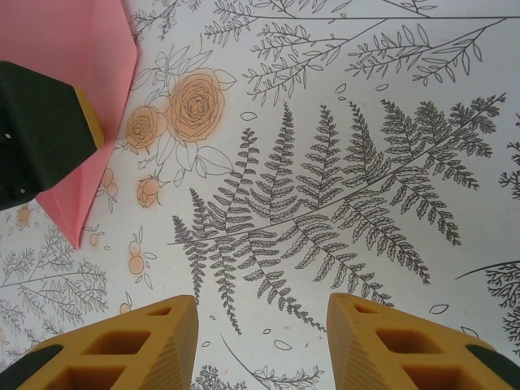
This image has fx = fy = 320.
lateral gap from the gripper to the plane at 81,57 (cm; use signs: + is right) = -12.6
required vertical TCP shift to the plane at 81,57, wrist frame (cm; positive means up) = 6.0
tool tip to the plane at 81,57 along axis (cm) = 17.2
